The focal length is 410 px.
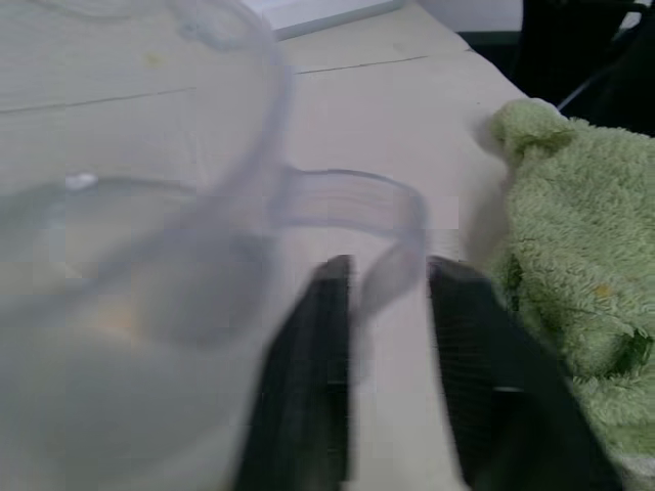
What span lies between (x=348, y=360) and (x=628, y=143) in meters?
0.15

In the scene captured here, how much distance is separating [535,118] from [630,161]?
0.181 feet

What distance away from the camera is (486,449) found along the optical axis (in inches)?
2.53

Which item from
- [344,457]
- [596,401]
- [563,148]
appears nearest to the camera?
[344,457]

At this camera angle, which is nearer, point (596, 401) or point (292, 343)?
point (292, 343)

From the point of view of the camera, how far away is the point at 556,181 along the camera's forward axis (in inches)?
6.48

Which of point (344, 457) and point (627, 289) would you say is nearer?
point (344, 457)

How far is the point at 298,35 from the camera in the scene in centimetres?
31.2

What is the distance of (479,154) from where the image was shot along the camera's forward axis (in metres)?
0.23

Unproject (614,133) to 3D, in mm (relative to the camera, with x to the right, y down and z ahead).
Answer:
(116, -44, 160)

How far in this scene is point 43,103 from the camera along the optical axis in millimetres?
221

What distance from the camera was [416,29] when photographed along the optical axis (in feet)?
1.16

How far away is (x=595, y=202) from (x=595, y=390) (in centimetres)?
6.9

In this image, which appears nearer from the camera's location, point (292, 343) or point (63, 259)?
point (292, 343)

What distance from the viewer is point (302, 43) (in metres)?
0.30

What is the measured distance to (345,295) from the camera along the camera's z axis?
0.260 ft

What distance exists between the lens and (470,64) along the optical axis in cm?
31.1

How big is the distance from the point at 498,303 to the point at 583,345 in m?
0.07

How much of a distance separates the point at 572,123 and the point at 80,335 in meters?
0.22

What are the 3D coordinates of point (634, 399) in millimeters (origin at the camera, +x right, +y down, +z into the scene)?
(91, 46, 118)

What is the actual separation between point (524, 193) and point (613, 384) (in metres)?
0.08

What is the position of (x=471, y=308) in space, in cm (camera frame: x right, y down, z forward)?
(2.7, 1.2, 7.3)

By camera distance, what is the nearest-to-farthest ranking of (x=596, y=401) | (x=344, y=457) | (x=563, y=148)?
(x=344, y=457), (x=596, y=401), (x=563, y=148)
